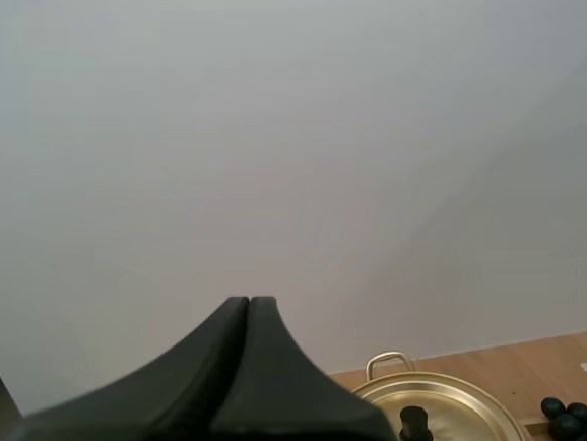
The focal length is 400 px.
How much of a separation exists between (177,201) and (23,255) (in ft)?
0.719

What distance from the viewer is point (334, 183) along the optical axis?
480mm

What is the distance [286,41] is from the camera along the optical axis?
0.432m

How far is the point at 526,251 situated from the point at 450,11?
1.006ft

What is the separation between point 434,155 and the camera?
470 millimetres

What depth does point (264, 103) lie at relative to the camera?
1.485ft

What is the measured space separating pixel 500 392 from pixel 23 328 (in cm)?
63.1

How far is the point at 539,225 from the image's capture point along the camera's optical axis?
49.2 cm

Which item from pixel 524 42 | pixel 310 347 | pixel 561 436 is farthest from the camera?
pixel 310 347

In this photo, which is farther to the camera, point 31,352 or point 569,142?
point 31,352

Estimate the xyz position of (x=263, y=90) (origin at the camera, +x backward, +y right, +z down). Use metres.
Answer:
(-0.449, -0.034, -0.147)

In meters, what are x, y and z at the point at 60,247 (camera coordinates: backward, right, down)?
(-0.506, -0.300, 0.035)

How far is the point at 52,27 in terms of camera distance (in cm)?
42.7

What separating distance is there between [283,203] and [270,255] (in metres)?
0.072

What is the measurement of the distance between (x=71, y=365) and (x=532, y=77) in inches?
28.01

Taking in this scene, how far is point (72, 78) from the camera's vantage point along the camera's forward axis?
44.3 centimetres

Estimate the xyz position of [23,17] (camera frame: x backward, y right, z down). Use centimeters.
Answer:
(-42.5, -29.1, -21.9)

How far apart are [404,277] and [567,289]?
218 millimetres

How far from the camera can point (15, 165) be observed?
0.473m

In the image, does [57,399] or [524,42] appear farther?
[57,399]

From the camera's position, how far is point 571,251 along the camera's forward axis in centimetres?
50.0

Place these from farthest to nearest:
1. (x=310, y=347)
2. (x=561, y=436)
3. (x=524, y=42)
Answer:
(x=310, y=347) > (x=524, y=42) > (x=561, y=436)

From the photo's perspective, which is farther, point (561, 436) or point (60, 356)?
point (60, 356)
